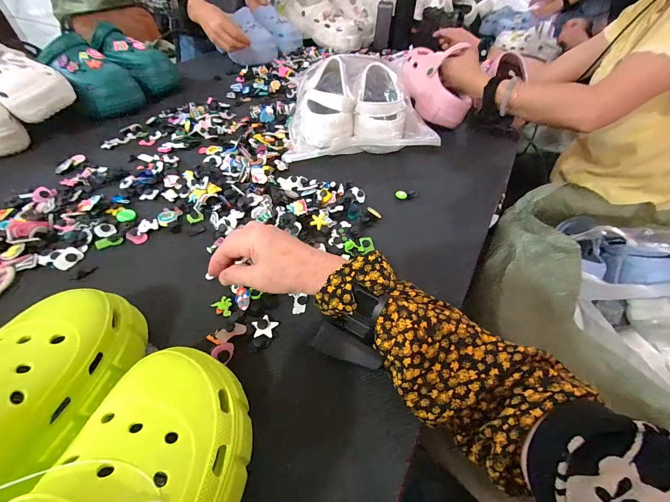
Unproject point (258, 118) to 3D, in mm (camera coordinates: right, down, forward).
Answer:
(-167, -291, 651)

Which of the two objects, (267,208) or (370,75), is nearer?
(267,208)

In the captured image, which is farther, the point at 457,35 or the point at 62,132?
the point at 457,35

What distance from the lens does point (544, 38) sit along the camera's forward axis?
1.32 meters

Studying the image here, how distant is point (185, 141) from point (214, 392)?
0.53 metres

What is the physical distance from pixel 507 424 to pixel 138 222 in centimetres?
50.1

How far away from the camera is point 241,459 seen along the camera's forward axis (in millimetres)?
224

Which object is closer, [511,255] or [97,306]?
[97,306]

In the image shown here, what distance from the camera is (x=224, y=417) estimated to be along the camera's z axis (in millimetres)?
221

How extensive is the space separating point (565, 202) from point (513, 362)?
0.36 metres

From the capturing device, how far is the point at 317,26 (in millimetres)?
998

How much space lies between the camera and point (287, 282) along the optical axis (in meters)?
0.29

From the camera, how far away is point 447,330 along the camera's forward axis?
27.0cm

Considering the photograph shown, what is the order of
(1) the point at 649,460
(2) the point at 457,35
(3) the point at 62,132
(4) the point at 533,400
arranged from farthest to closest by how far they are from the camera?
(2) the point at 457,35
(3) the point at 62,132
(4) the point at 533,400
(1) the point at 649,460

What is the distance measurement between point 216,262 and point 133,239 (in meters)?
0.19

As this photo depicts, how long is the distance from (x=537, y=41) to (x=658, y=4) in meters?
0.84

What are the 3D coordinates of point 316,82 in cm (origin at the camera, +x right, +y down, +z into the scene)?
(-3.6, -32.9, 58.1)

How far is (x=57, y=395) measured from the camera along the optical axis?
219 millimetres

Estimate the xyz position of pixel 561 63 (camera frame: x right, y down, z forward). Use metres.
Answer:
(0.683, -0.566, 0.897)

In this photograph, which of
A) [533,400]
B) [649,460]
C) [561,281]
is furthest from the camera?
[561,281]

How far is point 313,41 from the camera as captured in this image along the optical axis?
40.09 inches

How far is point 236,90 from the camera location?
0.76 m

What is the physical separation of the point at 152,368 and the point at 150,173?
1.353 ft
